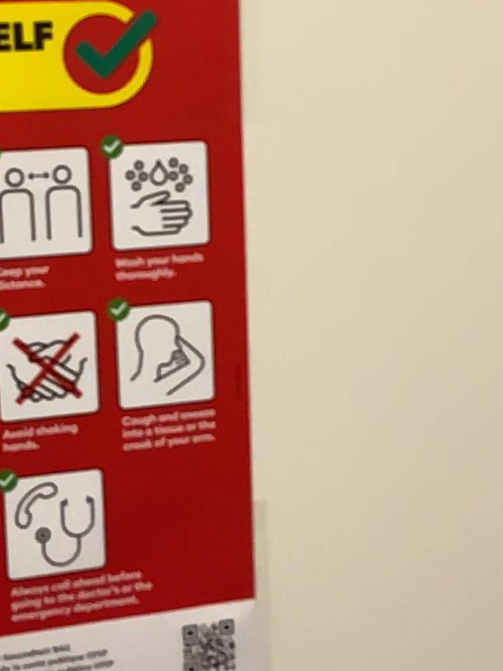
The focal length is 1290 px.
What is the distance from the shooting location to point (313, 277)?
0.70 m

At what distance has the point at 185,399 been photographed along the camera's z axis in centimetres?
69

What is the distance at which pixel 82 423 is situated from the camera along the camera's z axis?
676 millimetres

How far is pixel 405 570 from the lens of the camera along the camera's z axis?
757 millimetres

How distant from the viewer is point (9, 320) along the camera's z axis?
652 mm

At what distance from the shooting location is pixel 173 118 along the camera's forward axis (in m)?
0.66

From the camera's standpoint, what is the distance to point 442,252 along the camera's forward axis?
73 centimetres

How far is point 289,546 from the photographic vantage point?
73 cm

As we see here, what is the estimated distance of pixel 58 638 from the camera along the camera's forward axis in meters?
0.69
